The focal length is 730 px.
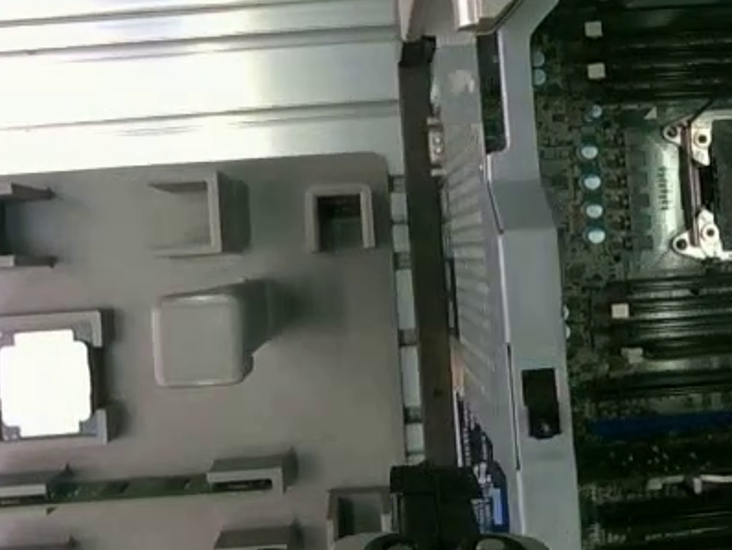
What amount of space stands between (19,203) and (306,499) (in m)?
0.208

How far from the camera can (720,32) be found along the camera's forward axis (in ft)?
1.148

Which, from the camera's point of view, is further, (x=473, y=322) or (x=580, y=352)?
(x=580, y=352)

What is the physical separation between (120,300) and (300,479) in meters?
0.127

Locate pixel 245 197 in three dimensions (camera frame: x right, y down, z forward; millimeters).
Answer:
(-60, -39, 367)

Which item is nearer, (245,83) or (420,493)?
(420,493)

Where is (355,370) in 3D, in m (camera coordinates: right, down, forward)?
(-0.005, 0.048, 0.373)

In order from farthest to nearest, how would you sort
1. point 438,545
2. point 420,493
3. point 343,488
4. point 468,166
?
point 343,488, point 468,166, point 420,493, point 438,545

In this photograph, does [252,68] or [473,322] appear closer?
[473,322]

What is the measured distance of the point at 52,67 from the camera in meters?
0.373

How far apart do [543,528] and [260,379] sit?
0.195 metres

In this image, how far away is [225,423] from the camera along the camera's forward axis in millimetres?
373

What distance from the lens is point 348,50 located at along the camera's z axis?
0.372 m

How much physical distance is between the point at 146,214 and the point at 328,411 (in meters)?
0.135

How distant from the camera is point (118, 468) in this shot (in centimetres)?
37.4

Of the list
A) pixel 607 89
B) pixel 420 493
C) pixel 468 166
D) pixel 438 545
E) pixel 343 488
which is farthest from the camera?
pixel 343 488

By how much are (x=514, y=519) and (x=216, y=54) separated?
271 millimetres

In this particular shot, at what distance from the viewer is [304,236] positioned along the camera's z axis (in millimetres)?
369

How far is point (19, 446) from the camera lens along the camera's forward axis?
36.4cm

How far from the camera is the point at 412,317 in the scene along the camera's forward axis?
377 mm

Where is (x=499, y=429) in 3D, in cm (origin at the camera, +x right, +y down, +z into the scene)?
(4.2, 4.8, 23.2)

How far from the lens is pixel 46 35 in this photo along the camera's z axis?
14.67 inches

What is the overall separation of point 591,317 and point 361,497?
5.71 inches
